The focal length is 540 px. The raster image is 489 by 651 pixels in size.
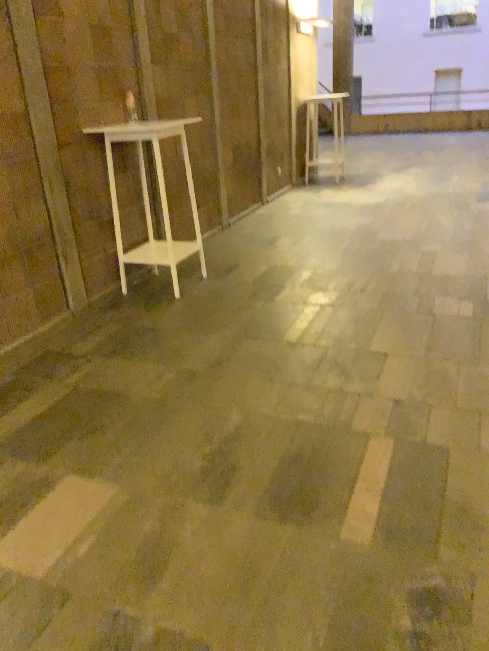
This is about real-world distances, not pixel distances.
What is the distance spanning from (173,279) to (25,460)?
1893 mm

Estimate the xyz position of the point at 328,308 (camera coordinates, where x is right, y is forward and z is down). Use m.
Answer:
(0.56, 3.55, -0.07)

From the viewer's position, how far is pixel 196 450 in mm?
2221

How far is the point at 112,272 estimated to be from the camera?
13.4ft

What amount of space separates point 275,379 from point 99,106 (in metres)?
2.35

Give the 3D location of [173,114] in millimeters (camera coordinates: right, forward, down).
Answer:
(-613, 4730, -1783)

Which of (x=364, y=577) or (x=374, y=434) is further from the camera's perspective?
(x=374, y=434)

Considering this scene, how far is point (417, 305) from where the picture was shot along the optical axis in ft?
11.5

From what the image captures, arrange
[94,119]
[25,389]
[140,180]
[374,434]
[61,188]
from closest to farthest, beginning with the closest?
[374,434]
[25,389]
[61,188]
[94,119]
[140,180]

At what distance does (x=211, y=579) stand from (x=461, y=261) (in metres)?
3.29

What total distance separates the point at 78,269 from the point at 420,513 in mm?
2687

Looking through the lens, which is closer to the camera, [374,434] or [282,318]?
[374,434]

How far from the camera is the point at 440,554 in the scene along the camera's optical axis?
1.67 metres

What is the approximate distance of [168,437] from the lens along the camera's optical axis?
2316mm

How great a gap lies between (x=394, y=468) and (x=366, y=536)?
0.38 metres

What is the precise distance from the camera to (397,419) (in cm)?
236

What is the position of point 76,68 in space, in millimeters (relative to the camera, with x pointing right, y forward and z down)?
(-1084, 3516, -1623)

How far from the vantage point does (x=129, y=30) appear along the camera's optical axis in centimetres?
402

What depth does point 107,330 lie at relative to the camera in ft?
11.4

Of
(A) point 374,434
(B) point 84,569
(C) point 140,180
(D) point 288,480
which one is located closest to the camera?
(B) point 84,569

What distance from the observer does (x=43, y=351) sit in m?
3.21

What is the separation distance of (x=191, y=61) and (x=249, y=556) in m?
4.49

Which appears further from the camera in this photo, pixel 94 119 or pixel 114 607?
pixel 94 119
